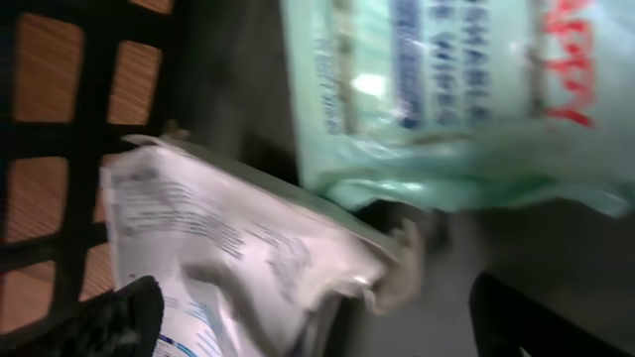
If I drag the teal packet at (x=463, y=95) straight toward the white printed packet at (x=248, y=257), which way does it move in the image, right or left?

left

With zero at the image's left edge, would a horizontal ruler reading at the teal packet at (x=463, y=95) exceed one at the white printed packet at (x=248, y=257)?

yes

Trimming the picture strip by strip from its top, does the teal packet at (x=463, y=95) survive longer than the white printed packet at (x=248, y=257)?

no

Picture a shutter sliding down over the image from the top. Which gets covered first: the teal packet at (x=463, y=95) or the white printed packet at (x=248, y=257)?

the teal packet

